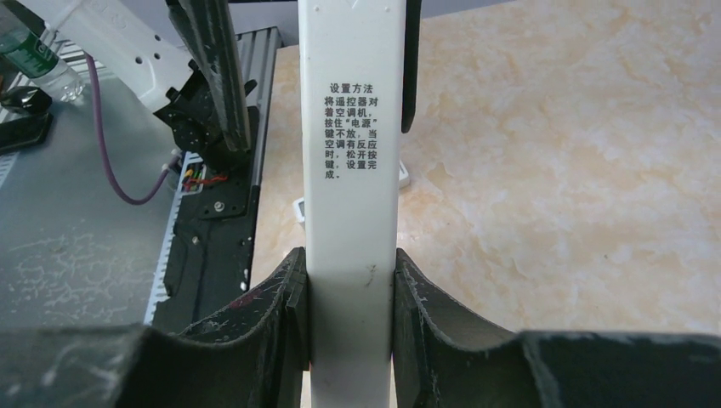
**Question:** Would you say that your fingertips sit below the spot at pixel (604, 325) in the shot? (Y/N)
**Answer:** N

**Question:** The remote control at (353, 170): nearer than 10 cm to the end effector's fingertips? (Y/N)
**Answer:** Y

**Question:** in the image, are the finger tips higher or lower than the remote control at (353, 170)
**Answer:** lower

